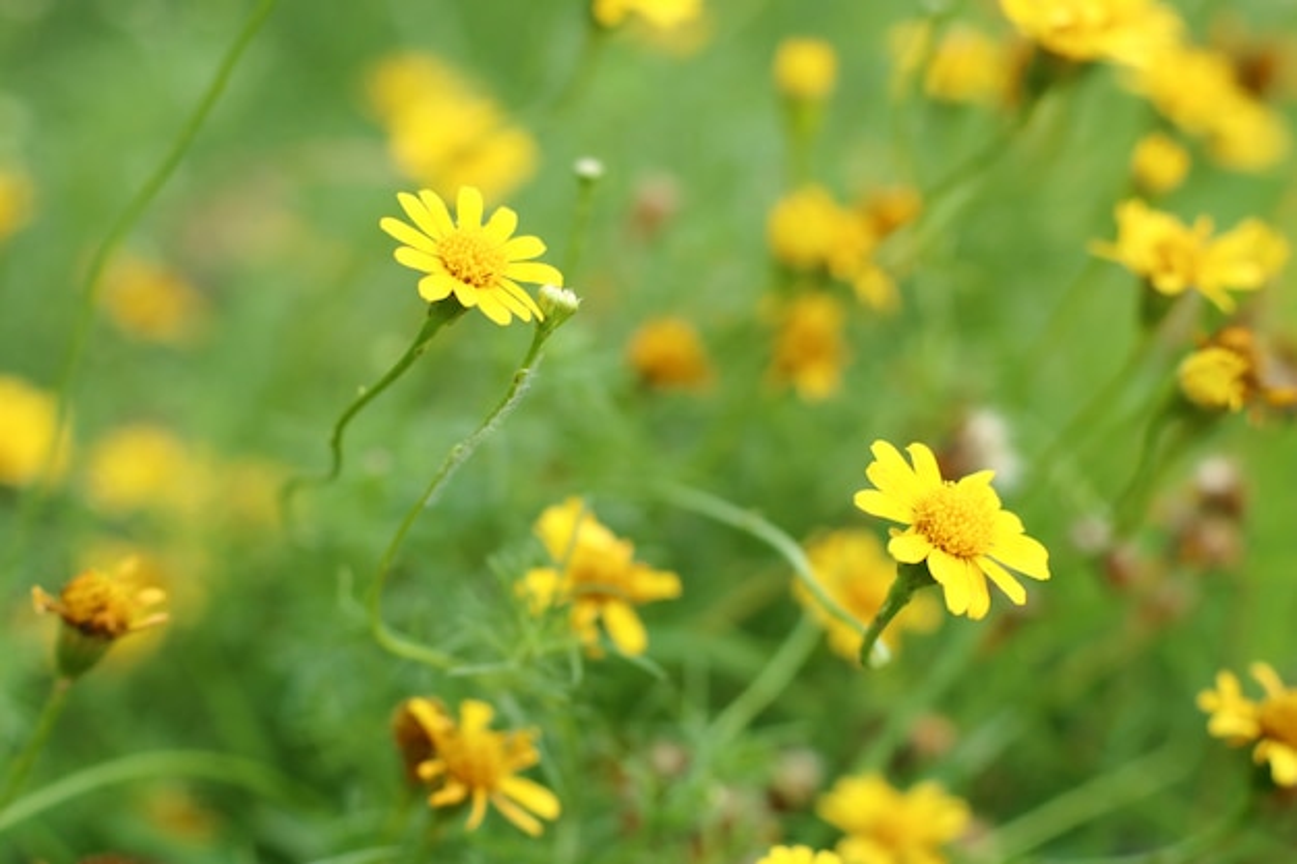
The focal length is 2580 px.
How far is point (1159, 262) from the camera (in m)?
0.296
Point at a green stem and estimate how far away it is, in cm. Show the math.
Location: (427, 500)
Opposite edges: (382, 645), (543, 322)
Span in pixels = sqrt((543 - 382)**2 + (645 - 322)**2) = 361 px
True span ~ 3.7 cm
Depth = focal length * true span / span in pixels = 2580 * 3.7 / 361 = 26.4 cm
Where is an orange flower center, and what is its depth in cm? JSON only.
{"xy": [956, 521], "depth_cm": 24.8}
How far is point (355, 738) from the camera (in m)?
0.303
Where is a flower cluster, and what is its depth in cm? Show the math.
Location: (473, 763)
Opposite edges: (396, 711), (556, 817)
Span in pixels = sqrt((556 - 396)**2 + (817 - 711)**2) = 192 px
True span ~ 1.9 cm
Depth = focal length * true span / span in pixels = 2580 * 1.9 / 192 = 25.5 cm
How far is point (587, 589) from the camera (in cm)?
27.1
